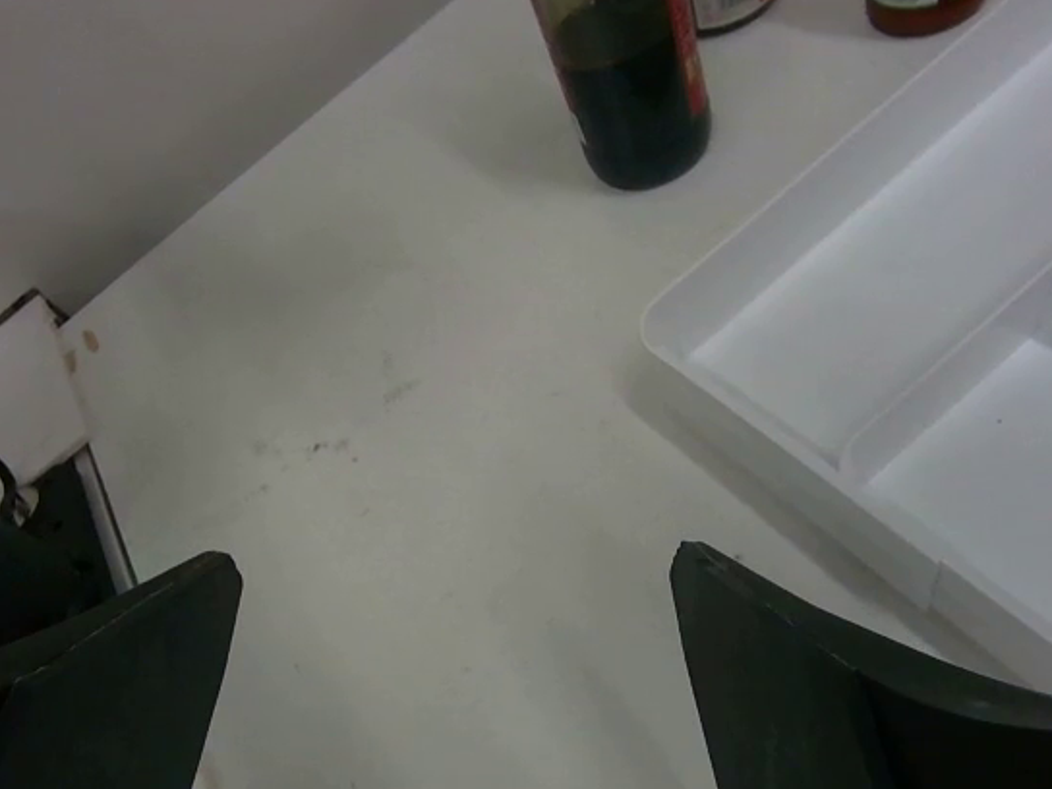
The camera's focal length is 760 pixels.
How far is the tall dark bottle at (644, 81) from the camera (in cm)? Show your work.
True span ≈ 6.2 cm
Edge pixels: (566, 95), (701, 71)
Span in pixels = √((701 − 566)² + (95 − 71)²) = 137 px
Depth = focal length × true span ÷ span in pixels = 760 × 6.2 ÷ 137 = 34.4 cm
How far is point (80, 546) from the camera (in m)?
0.40
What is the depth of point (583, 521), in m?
0.30
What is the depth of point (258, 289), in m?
0.47
